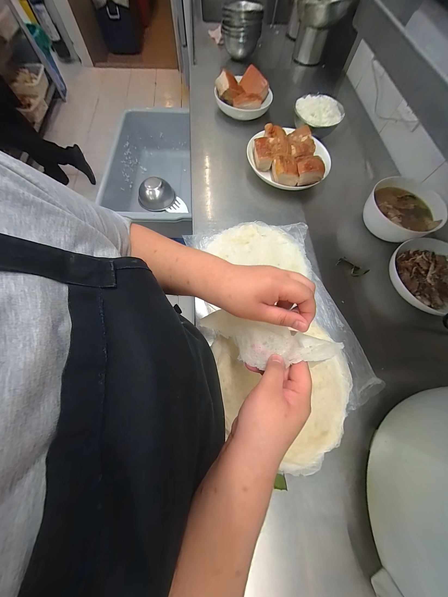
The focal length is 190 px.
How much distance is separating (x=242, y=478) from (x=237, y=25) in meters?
1.42

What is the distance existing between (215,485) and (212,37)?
1.64 m

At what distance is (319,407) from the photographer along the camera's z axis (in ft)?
1.18

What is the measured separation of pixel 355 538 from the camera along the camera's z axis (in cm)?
32.4

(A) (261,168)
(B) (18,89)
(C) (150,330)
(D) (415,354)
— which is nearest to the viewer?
(C) (150,330)

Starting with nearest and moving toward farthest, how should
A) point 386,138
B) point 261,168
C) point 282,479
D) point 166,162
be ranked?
1. point 282,479
2. point 261,168
3. point 386,138
4. point 166,162

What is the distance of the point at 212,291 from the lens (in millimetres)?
242

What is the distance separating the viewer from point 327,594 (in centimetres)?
30.2

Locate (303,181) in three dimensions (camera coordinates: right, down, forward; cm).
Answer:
(23.4, -34.1, 56.8)

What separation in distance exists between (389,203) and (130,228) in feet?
2.17

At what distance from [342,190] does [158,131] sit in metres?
0.87

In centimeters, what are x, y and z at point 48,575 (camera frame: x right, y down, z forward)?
(-9.0, 14.2, 10.0)

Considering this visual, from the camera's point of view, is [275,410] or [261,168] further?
[261,168]

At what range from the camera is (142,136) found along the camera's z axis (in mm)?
920

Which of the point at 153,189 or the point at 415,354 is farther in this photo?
the point at 153,189

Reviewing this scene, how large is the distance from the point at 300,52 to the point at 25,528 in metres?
1.52

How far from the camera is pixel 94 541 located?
4.59 inches

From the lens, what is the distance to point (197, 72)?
2.741 ft

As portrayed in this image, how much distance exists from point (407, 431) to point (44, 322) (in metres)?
0.48

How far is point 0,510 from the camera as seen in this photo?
0.325ft

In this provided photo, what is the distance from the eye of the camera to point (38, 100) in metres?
1.59

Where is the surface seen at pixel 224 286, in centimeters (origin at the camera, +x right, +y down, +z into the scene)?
(0.0, -1.5, 23.1)

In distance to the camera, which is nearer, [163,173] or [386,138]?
[386,138]
